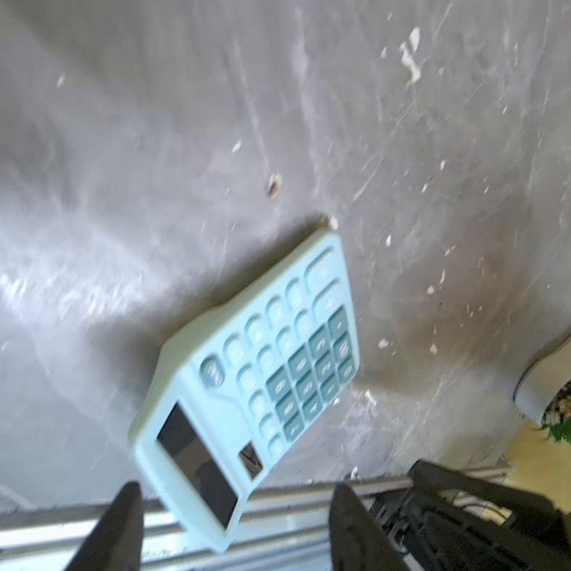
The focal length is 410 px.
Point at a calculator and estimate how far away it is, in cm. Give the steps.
Pixel: (257, 365)
Endpoints: (159, 494), (342, 249)
Size in the image = √((342 − 159)² + (494 − 249)²) = 306 px
Physical size ≈ 14.6 cm
Depth = focal length × physical size / size in the image = 410 × 14.6 / 306 = 19.6 cm
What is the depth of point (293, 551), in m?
0.372
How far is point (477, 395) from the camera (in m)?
0.469
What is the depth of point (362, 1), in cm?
18.4
